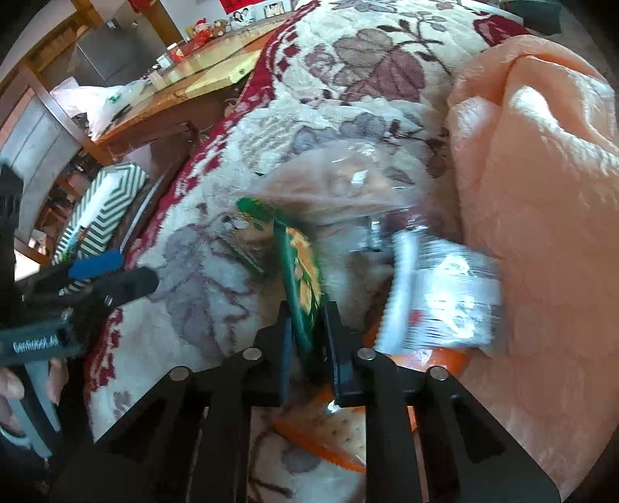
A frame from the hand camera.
Quick sanity check: the point at column 445, row 175 more than 79 mm out from the camera? Yep
Quick sanity check: the point at column 325, row 315 more than 200 mm out from the camera? Nope
Quick sanity check: the flat green foil cracker packet at column 304, row 271 more than 200 mm out from the camera? Nope
Quick sanity check: the point at column 229, row 199 more than 300 mm out from the camera? Nope
Quick sanity check: the point at column 418, row 387 more than 50 mm out from the camera? Yep
